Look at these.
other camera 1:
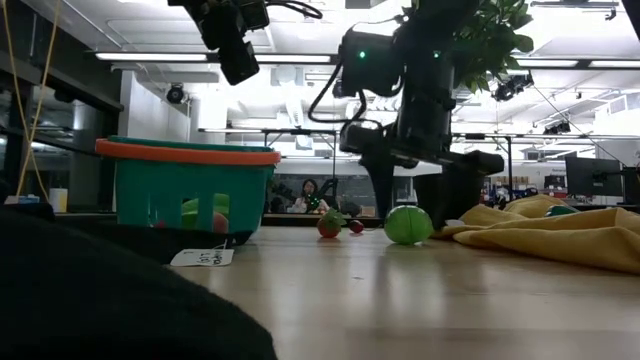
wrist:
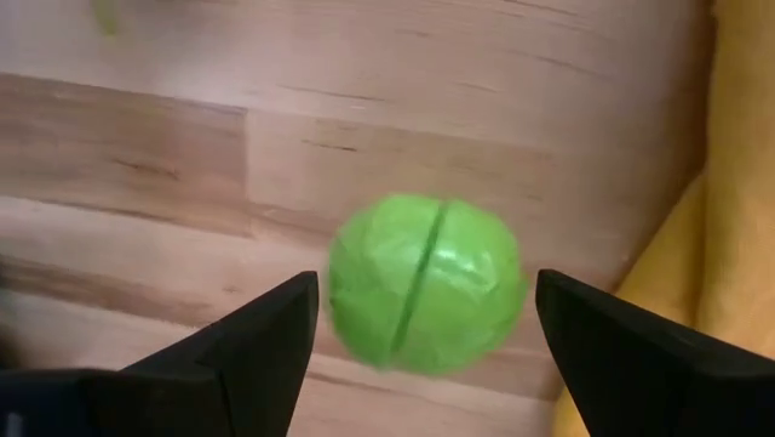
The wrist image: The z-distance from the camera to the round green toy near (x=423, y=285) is 9 cm.
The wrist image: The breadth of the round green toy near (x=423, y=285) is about 5 cm.
